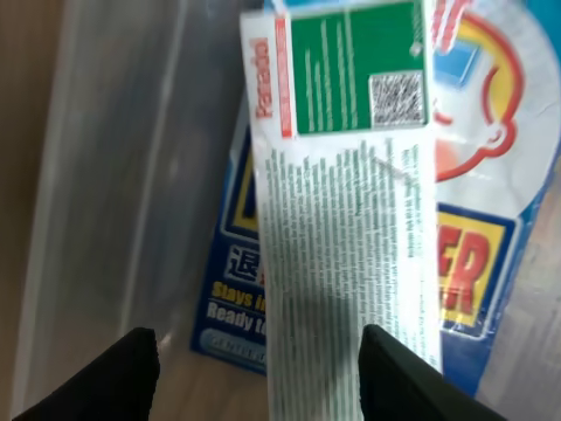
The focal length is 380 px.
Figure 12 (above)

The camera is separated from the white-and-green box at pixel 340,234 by 0.105 m.
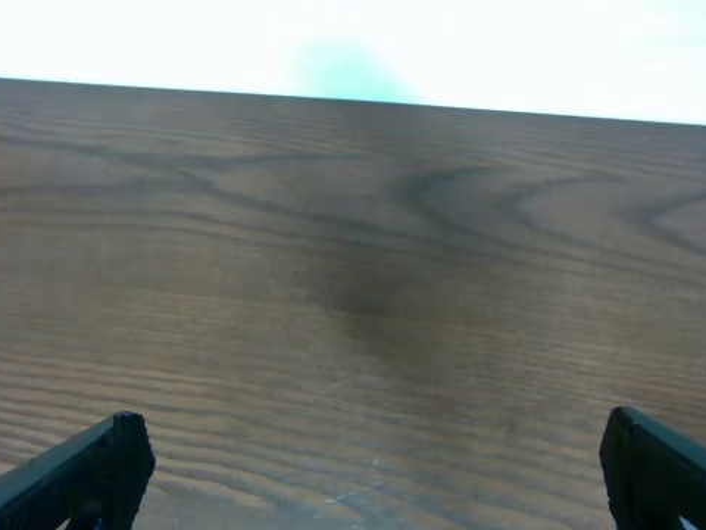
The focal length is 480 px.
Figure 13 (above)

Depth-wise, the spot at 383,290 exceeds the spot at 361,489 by 0.059 m.
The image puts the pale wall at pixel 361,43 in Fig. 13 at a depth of 0.399 m.
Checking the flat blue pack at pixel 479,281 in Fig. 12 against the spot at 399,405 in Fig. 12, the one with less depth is the spot at 399,405 in Fig. 12.
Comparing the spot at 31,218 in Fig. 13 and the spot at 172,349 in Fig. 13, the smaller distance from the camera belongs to the spot at 172,349 in Fig. 13.
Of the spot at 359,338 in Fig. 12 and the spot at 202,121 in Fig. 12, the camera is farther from the spot at 202,121 in Fig. 12.
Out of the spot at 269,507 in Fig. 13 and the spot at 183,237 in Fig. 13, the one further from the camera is the spot at 183,237 in Fig. 13.
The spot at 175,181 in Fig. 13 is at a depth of 0.433 m.
